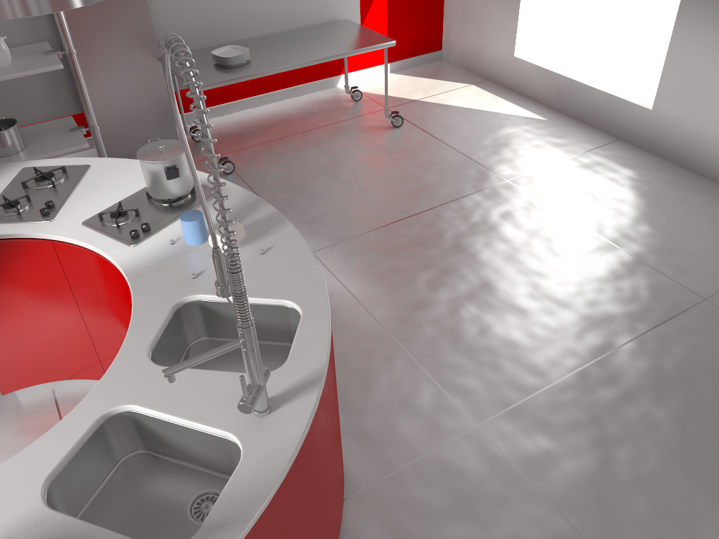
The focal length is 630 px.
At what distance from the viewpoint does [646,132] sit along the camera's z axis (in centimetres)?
448

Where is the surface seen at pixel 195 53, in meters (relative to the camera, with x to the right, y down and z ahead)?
(-1.18, -1.56, 4.51)

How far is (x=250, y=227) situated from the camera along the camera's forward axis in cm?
230

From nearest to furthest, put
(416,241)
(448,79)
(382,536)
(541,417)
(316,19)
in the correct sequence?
(382,536), (541,417), (416,241), (316,19), (448,79)

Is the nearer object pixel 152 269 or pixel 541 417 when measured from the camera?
pixel 152 269

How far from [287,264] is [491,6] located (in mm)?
4195

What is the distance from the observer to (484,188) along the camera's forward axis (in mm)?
4191

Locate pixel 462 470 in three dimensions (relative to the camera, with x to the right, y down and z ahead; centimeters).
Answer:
(41, 79, 247)

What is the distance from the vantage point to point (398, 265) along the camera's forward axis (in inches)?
140

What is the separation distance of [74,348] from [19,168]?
83cm

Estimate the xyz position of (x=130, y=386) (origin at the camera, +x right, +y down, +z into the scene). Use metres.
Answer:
(-0.62, 0.32, 1.69)

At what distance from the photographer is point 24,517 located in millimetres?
1394

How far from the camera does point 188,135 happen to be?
5.00 metres

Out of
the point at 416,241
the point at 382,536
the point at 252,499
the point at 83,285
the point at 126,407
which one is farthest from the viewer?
the point at 416,241

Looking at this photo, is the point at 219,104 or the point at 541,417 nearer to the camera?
the point at 541,417

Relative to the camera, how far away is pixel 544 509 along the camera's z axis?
2.32 metres

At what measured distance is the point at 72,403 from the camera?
9.23ft

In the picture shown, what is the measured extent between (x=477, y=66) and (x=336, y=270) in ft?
10.5

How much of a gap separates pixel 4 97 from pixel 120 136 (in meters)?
0.76

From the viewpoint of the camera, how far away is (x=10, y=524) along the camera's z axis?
1382 millimetres

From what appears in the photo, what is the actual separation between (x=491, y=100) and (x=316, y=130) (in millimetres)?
1545

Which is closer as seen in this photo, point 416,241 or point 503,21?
point 416,241

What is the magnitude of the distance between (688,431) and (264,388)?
192cm
